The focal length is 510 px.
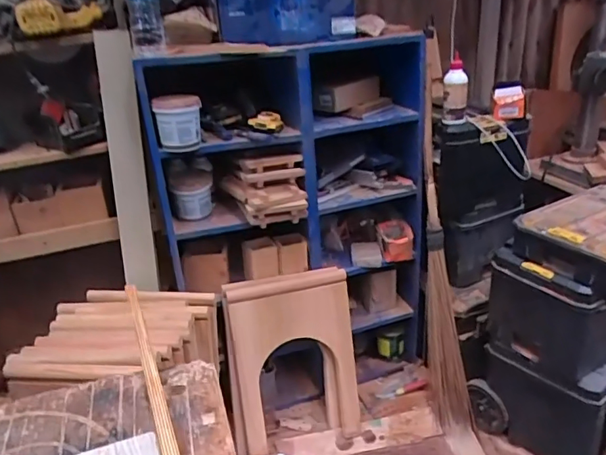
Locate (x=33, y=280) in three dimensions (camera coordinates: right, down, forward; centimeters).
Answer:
(-86.5, 17.0, 164.0)

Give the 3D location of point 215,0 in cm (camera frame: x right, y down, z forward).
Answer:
(-23.5, -60.7, 136.8)

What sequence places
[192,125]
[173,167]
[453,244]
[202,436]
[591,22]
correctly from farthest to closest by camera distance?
[591,22] → [453,244] → [173,167] → [192,125] → [202,436]

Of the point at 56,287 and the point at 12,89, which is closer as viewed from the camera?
the point at 12,89

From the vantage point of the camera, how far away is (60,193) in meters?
1.514

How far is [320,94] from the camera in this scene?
4.898ft

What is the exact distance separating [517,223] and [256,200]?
2.311 ft

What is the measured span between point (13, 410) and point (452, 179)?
1273 mm

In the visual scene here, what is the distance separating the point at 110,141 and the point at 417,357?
4.379 feet

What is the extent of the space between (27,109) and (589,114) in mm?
1736

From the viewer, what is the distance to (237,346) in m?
1.557

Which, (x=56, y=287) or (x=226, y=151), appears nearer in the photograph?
(x=226, y=151)

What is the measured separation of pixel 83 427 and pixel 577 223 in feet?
4.067

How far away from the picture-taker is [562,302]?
4.208 ft

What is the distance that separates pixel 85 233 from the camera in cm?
153.1

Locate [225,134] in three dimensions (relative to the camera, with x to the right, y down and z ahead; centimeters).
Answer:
(-21.2, -25.6, 140.3)

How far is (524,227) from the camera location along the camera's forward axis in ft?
4.447

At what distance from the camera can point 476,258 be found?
171.9 centimetres

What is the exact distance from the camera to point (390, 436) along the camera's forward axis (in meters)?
1.665

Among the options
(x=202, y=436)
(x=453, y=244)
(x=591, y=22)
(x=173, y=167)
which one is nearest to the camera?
(x=202, y=436)

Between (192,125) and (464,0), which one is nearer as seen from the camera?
(192,125)

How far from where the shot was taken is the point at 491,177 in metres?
1.589

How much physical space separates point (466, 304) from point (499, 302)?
21.5 cm
